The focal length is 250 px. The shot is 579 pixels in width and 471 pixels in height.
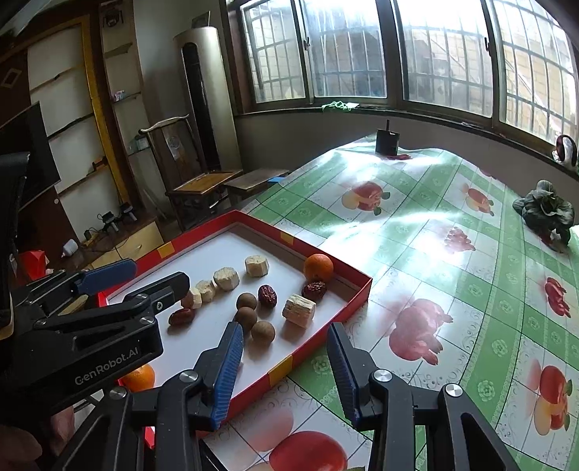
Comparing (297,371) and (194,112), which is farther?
(194,112)

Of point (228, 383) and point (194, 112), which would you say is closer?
point (228, 383)

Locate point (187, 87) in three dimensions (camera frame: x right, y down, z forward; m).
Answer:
(-0.759, -1.178, 1.531)

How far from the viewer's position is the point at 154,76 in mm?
1449

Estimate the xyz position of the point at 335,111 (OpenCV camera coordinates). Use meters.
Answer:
(0.295, -0.804, 1.424)

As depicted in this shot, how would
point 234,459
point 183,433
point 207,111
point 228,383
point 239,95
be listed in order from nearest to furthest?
point 183,433 < point 228,383 < point 234,459 < point 207,111 < point 239,95

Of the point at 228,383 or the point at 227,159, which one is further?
the point at 227,159

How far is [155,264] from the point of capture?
33.0 cm

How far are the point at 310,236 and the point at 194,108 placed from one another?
1.804 metres

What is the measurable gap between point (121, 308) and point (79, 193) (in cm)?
204.3

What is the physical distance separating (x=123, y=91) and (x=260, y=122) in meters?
1.151

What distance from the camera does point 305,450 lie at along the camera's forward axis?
0.132m

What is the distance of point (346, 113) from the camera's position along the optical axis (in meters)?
1.382

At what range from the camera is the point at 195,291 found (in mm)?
249

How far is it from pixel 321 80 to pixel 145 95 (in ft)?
4.456

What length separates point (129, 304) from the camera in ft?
0.339

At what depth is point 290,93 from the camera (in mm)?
1820

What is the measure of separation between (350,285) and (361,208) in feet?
0.622

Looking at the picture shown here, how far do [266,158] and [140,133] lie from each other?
40.43 inches

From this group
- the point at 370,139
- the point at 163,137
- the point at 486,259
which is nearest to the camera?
the point at 486,259

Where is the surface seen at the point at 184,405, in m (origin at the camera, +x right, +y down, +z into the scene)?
(-0.031, 0.048, 0.054)

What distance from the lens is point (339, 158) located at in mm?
533

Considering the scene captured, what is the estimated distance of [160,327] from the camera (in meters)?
0.236
